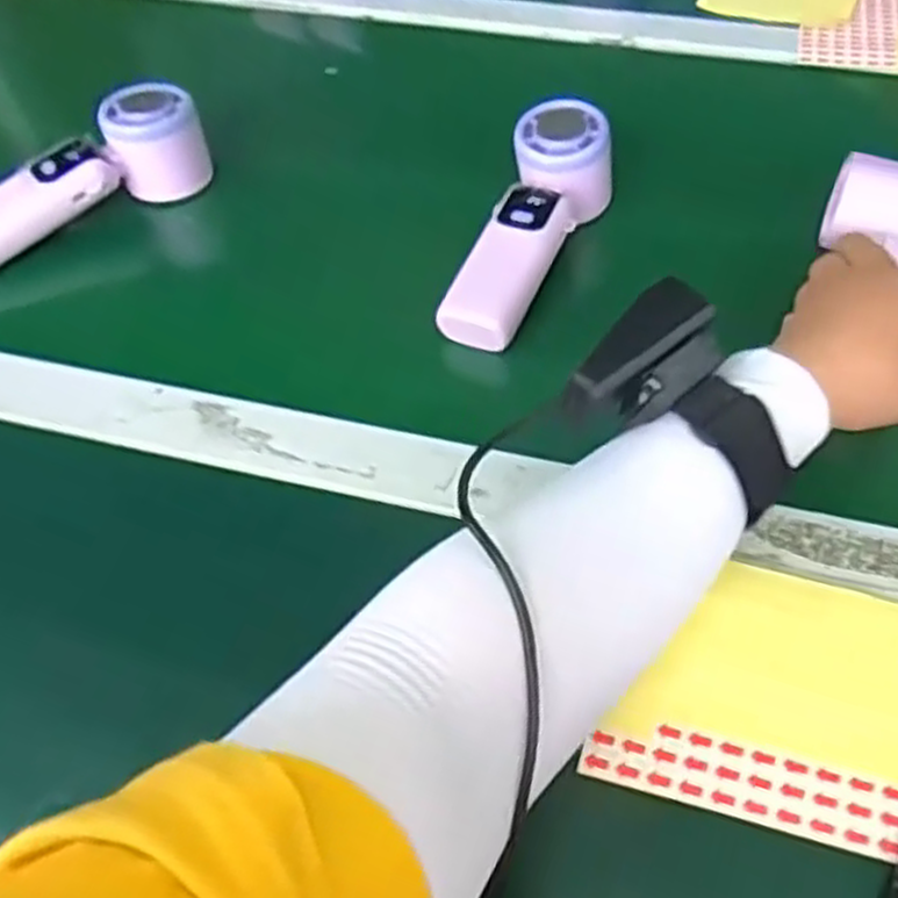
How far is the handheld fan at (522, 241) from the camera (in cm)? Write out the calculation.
Edge pixels: (588, 102), (483, 351)
Actual size ~ 15.6 cm
Size in the image = sqrt((588 - 483)**2 + (351 - 102)**2) = 270 px
Focal length ~ 910 px
Distance from the camera = focal length * actual size / size in the image = 910 * 15.6 / 270 = 52.6 cm
